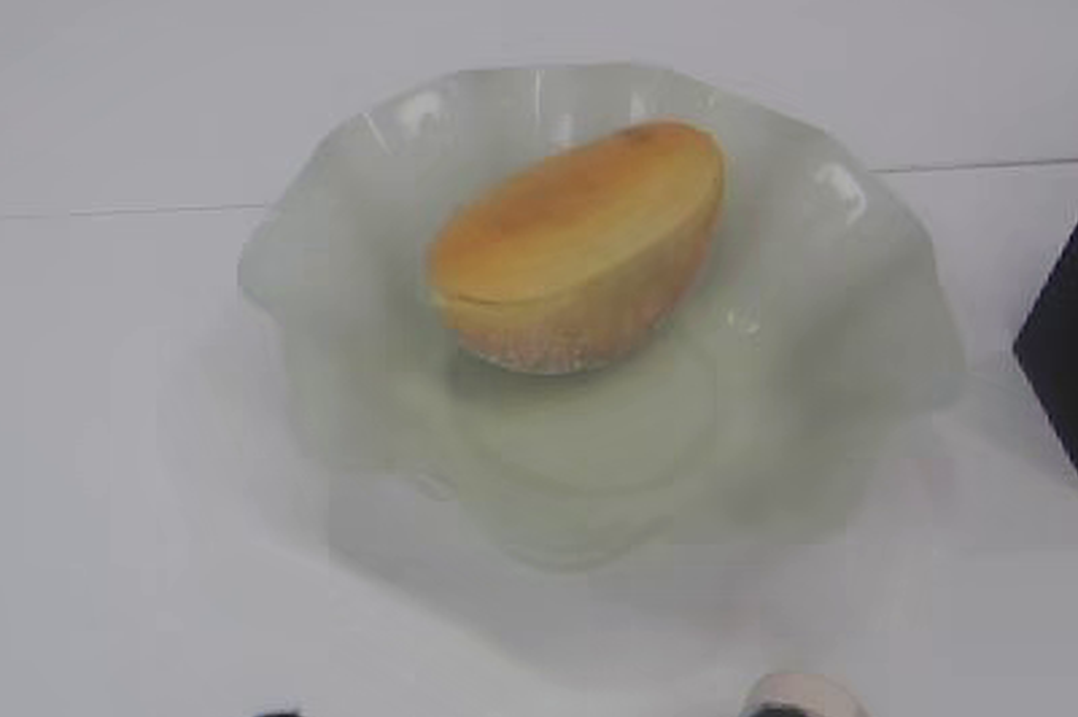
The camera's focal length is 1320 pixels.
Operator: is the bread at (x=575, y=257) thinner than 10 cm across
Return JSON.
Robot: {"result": true}
